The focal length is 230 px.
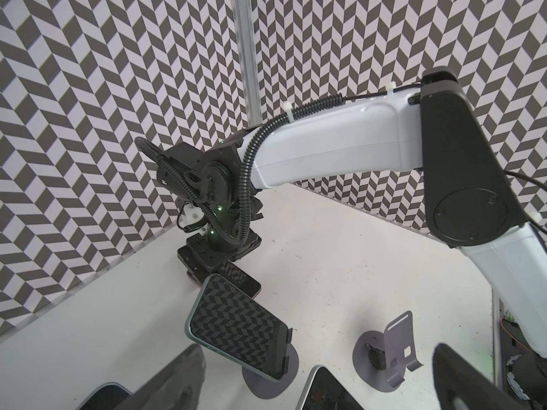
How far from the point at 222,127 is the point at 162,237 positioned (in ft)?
1.027

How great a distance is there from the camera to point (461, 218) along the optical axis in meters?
0.174

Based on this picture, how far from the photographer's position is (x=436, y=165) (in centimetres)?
16.5

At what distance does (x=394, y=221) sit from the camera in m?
0.626

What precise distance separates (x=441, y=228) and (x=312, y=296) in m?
0.295

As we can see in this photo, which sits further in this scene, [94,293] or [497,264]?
[94,293]

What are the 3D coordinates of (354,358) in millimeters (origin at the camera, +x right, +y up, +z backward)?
(129, -233, -338)

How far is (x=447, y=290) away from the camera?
15.96 inches

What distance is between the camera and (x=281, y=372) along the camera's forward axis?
0.951 feet

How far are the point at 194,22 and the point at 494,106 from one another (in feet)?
2.039

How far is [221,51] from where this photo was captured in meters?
0.614

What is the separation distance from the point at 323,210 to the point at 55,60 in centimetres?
53.8

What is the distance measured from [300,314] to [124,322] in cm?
30.4

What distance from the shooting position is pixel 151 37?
1.626ft

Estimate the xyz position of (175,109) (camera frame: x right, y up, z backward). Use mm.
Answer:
(-208, 193, -570)

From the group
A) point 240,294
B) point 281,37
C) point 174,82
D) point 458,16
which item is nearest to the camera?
point 240,294

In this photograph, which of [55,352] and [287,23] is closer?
[55,352]

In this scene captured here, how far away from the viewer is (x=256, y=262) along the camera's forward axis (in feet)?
1.659

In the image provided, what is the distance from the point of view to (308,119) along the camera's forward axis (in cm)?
22.3

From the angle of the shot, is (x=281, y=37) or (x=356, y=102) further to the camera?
(x=281, y=37)

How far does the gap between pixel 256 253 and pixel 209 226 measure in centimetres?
16.3

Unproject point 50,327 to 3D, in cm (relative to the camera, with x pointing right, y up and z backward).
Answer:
(-36.4, -19.4, -44.0)

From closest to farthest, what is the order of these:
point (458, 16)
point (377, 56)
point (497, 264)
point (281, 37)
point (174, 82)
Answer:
point (497, 264), point (458, 16), point (377, 56), point (174, 82), point (281, 37)
